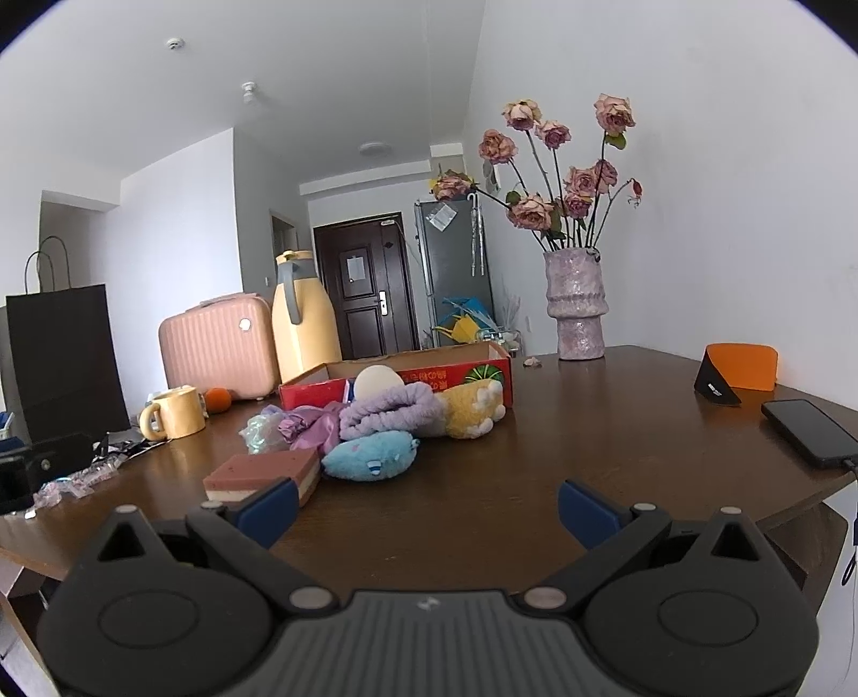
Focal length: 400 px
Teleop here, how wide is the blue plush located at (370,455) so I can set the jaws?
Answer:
4.2 cm.
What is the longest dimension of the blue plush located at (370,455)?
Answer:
8.9 cm.
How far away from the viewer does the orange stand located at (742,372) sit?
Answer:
43.1 cm.
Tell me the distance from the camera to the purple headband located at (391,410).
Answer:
39.3 cm.
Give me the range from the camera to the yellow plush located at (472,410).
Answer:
42.6 cm.
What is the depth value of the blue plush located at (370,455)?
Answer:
34.2 cm.
